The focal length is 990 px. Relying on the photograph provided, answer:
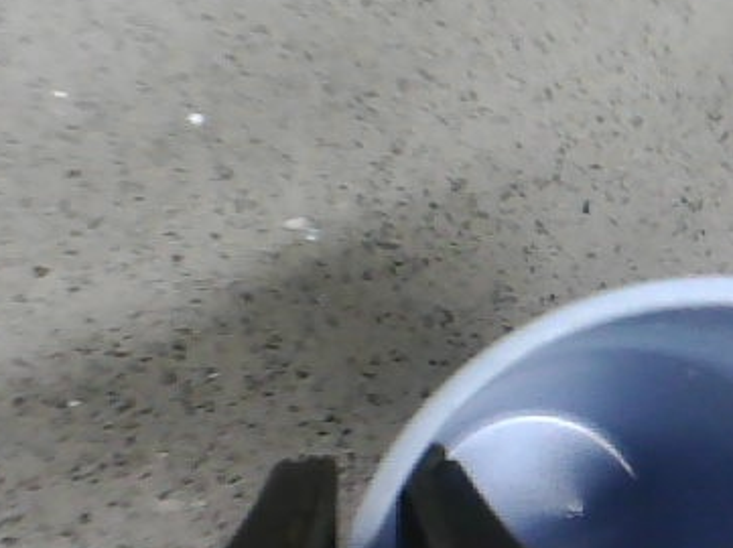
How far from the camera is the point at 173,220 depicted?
238 mm

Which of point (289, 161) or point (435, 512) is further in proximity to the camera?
point (289, 161)

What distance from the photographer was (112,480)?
0.735ft

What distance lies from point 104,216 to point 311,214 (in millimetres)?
49

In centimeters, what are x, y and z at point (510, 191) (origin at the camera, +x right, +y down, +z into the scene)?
(3.6, -2.1, 25.0)

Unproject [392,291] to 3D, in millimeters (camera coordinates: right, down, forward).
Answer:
(6, 4, 241)

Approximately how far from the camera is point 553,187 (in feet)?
0.824

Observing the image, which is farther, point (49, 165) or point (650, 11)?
point (650, 11)

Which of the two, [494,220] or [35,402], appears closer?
[35,402]

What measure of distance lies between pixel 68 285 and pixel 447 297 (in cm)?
9.0

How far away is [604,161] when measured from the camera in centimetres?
25.4

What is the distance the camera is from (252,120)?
0.246 meters

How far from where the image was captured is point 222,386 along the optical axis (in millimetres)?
231

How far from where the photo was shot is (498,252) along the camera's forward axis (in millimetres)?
246

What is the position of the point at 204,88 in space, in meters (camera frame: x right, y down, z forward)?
(-0.040, -0.046, 0.246)

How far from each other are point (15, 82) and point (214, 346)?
80 mm

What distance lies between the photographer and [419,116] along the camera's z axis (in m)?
0.251

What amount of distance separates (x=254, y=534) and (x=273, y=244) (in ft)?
0.475

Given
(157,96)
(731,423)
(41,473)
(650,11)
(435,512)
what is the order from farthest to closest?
(650,11), (157,96), (41,473), (731,423), (435,512)

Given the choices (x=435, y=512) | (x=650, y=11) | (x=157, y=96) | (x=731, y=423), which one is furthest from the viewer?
(x=650, y=11)

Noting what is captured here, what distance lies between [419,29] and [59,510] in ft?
0.477

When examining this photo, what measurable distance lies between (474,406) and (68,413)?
0.336ft

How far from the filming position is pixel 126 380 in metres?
0.229
